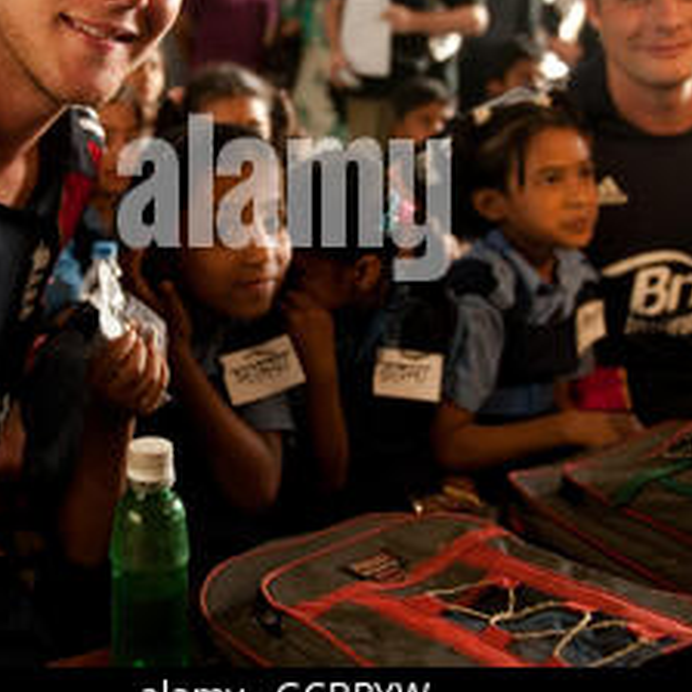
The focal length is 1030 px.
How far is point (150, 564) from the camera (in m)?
0.896
